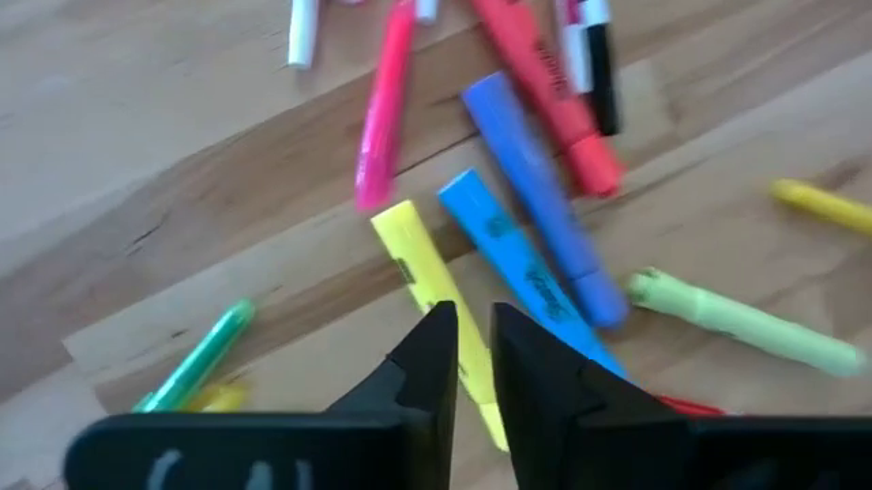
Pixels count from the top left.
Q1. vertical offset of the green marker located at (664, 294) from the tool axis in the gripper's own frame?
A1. 31 mm down

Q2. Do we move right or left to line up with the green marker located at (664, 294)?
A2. Right

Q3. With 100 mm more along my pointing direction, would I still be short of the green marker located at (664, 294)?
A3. No

